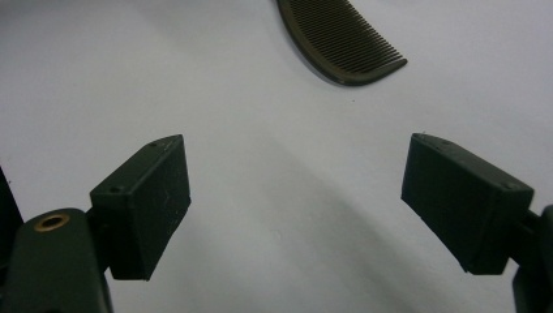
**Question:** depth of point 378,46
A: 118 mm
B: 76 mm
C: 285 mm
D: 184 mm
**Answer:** D

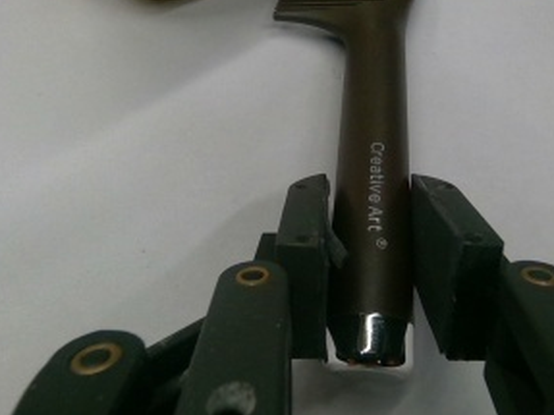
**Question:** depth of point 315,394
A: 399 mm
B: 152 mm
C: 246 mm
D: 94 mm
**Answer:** D

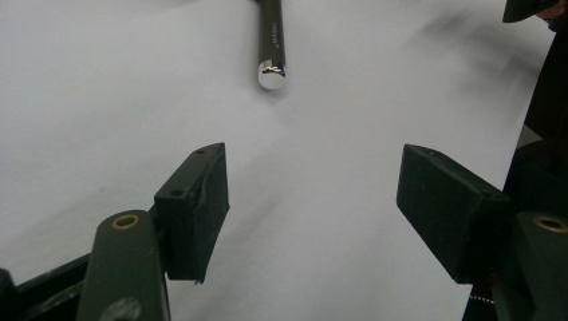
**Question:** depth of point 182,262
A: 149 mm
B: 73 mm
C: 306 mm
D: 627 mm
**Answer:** B

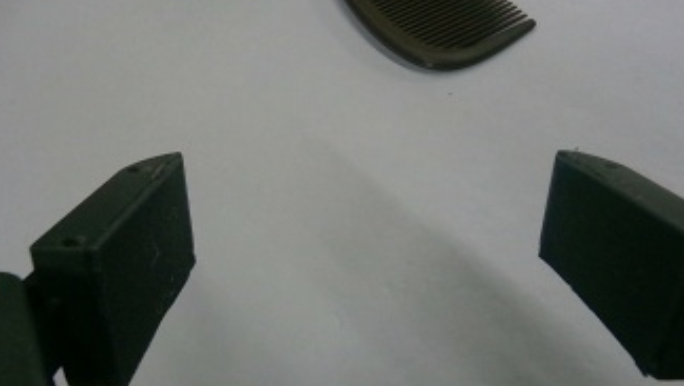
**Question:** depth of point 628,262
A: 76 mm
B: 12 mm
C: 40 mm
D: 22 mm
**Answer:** A

